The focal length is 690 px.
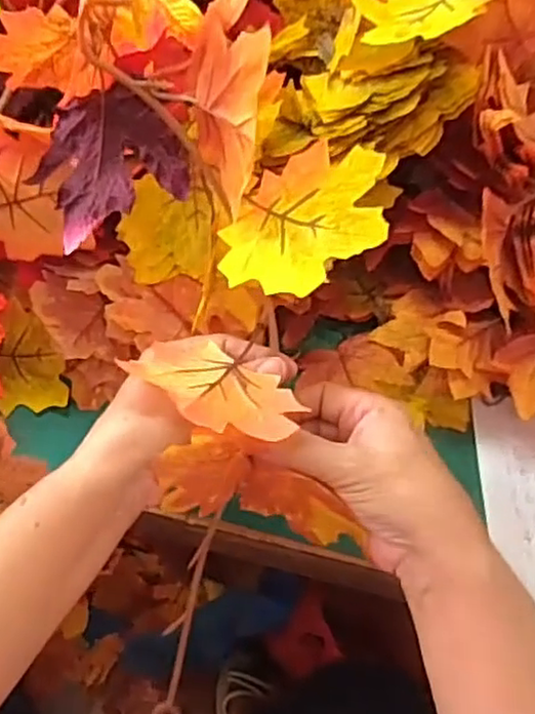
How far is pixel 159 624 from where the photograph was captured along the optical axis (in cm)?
93.6

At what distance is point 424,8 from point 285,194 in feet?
0.583

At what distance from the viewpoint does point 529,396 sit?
501mm

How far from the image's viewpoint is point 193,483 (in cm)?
36.4

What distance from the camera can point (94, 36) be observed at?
0.354 metres

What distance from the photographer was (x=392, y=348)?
52.2 centimetres

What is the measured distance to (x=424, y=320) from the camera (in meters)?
0.526

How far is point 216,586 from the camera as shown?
96.7 centimetres

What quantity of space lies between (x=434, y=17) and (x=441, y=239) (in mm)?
136

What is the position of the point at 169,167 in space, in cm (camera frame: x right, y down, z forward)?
(-5.7, -10.1, 38.3)

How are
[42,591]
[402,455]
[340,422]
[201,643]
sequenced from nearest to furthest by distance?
[42,591] → [402,455] → [340,422] → [201,643]

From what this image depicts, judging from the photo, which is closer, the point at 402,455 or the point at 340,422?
the point at 402,455

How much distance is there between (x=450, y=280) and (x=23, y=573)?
0.366m

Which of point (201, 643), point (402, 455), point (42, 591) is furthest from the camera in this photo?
point (201, 643)

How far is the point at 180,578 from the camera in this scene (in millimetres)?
941

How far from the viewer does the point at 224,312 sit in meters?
0.466

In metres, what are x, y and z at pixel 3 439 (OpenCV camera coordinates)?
(-0.174, 0.055, 0.422)

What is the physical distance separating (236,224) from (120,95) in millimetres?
90

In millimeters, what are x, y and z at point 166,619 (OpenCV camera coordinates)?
(-148, 379, 941)

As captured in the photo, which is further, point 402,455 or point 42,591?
point 402,455

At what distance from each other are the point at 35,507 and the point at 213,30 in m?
0.250

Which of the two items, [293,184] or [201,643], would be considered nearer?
[293,184]
